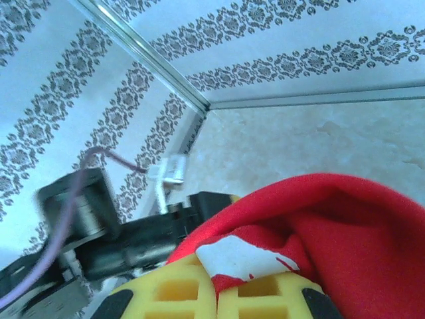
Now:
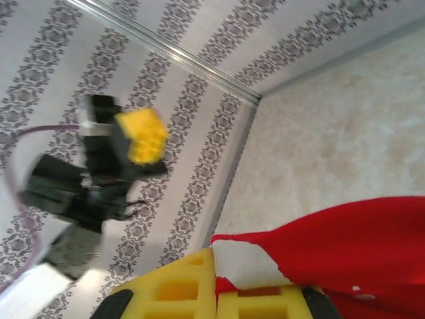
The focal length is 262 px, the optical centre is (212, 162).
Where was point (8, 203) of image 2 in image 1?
out of view
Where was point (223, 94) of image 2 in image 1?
[169, 93]
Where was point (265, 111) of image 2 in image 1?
[217, 126]
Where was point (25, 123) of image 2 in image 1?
out of view
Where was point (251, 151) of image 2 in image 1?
[196, 167]
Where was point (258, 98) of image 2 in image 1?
[205, 106]
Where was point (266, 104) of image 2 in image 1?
[219, 117]
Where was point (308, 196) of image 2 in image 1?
hidden
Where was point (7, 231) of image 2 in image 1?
out of view
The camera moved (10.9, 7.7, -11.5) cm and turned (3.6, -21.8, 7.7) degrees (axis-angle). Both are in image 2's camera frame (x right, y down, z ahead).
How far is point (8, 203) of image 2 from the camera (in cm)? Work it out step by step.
Match in image 1: out of view, so can't triangulate
Estimated depth ≈ 65.1 cm
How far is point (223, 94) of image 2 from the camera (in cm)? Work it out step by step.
Match in image 1: (169, 93)
Lens distortion: small
Corrected for the turn = (169, 93) rotated by (-3.6, 21.8, -7.7) degrees = (262, 110)
Disparity in x = 262 - 223 = 39 px
Pixels from centre = 262 - 212 = 50 px
Depth = (focal length * move right - pixels from centre * move ahead) / disparity = (262 * 10.9 - 50 * (-11.5)) / 39 = (2855.8 - (-575)) / 39 = 3430.8 / 39 = 88.0 cm
